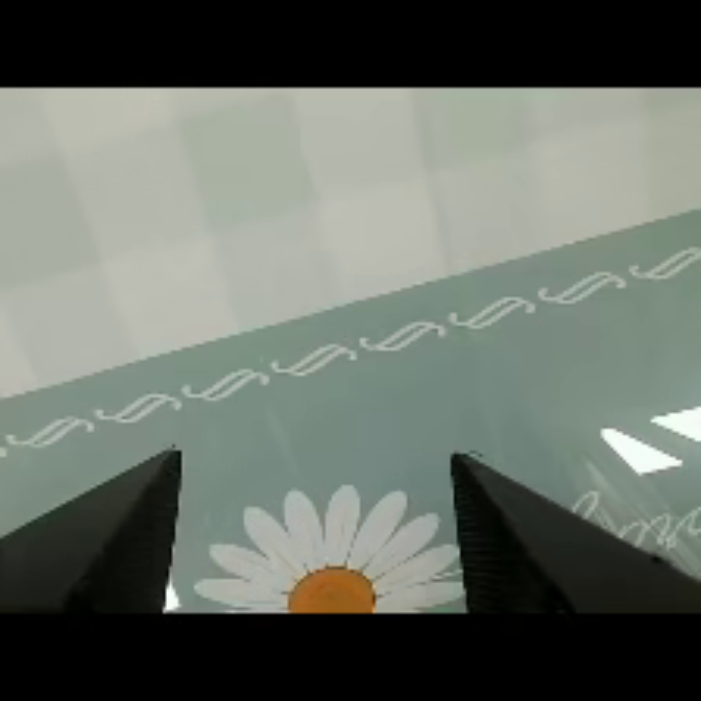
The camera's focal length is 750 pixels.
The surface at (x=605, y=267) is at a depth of 285 mm.
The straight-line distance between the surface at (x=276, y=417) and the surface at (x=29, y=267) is 107 mm.
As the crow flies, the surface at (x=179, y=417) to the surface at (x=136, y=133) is 107 mm.
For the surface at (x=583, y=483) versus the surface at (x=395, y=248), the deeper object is the surface at (x=583, y=483).
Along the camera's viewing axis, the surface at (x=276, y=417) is 297 mm out.
